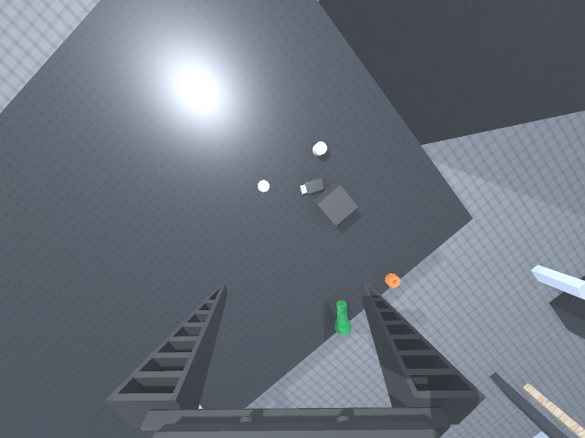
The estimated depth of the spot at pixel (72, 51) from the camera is 318mm.
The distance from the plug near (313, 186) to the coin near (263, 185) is 85mm.
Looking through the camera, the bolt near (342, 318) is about 411mm away.
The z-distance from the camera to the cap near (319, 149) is 348mm.
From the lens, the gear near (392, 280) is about 413mm away.
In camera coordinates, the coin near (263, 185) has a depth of 374mm.
